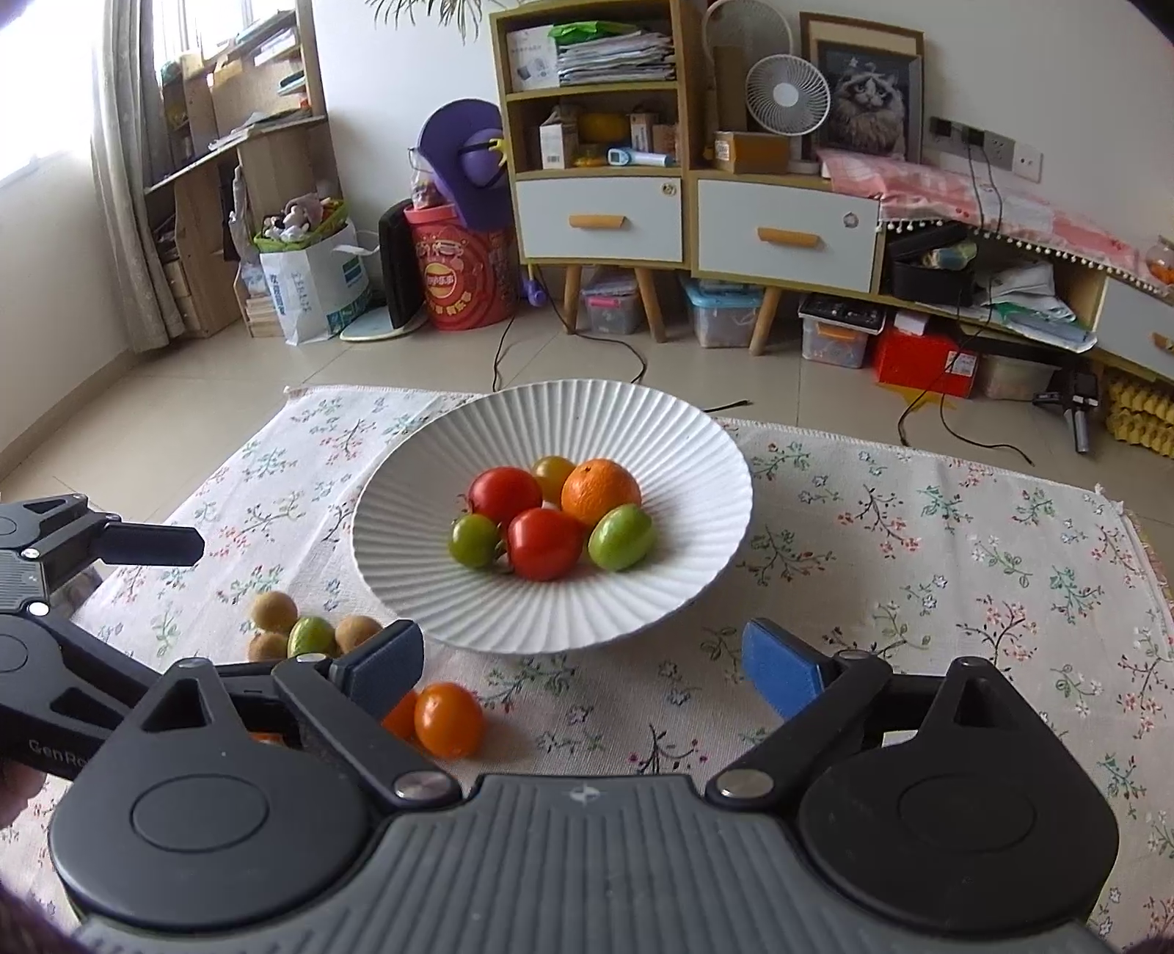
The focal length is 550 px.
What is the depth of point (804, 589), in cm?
26.4
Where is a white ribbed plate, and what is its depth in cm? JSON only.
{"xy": [690, 472], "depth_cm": 29.2}
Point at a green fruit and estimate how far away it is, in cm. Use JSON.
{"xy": [621, 541], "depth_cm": 24.7}
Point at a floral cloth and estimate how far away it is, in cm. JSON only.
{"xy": [915, 558], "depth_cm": 26.9}
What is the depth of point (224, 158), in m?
1.375
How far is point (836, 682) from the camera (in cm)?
8.0
